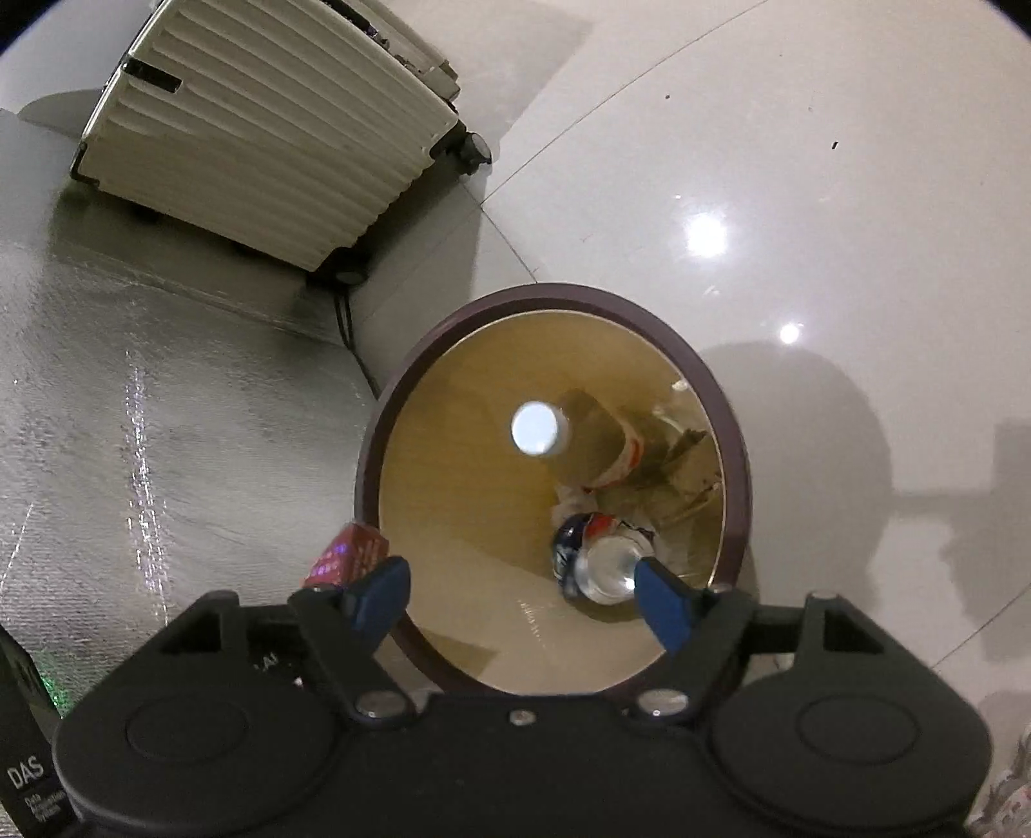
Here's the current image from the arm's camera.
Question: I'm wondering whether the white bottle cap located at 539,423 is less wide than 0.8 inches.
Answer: nope

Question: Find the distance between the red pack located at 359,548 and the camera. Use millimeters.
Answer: 225 millimeters

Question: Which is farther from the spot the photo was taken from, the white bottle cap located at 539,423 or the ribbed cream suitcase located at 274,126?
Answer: the ribbed cream suitcase

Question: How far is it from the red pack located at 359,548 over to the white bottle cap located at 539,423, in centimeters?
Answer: 12.7 centimeters

